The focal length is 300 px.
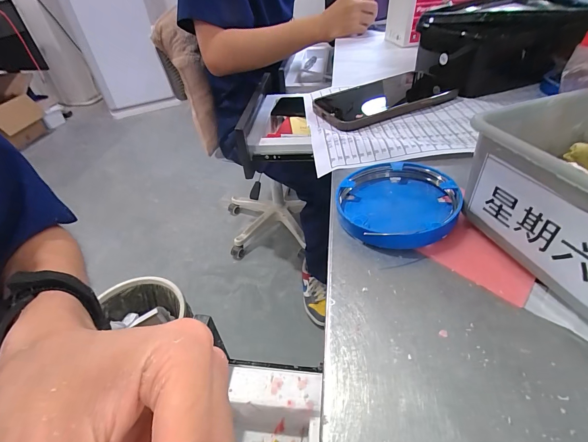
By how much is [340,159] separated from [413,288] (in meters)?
0.14

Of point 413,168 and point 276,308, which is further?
point 276,308

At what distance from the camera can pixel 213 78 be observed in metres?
0.89

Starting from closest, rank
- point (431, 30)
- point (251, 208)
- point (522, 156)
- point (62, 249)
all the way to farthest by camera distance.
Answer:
point (522, 156)
point (62, 249)
point (431, 30)
point (251, 208)

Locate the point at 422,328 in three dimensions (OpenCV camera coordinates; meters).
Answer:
(0.062, 0.052, 0.146)

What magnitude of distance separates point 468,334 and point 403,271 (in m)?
0.04

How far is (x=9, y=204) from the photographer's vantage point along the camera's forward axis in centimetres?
24.6

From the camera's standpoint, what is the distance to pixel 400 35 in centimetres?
54.0

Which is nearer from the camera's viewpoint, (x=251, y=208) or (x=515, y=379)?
(x=515, y=379)

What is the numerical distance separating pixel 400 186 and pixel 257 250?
1156mm

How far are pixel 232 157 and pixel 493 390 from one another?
0.95m

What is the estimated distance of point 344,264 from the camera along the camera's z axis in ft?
0.60

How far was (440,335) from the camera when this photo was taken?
0.468 feet

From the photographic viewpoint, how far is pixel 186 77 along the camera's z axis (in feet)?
3.02

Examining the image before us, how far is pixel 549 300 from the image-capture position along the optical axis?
0.15 meters

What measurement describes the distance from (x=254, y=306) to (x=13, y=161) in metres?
0.97

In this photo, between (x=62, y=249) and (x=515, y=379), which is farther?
(x=62, y=249)

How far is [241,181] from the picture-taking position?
1.58 metres

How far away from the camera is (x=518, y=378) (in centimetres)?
12.7

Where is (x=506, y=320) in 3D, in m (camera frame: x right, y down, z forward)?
(0.103, 0.048, 0.146)

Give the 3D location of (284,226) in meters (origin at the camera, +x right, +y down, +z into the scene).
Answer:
(-0.046, 0.027, 1.399)

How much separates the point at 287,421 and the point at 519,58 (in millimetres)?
488

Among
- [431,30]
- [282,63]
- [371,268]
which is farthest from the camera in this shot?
[282,63]
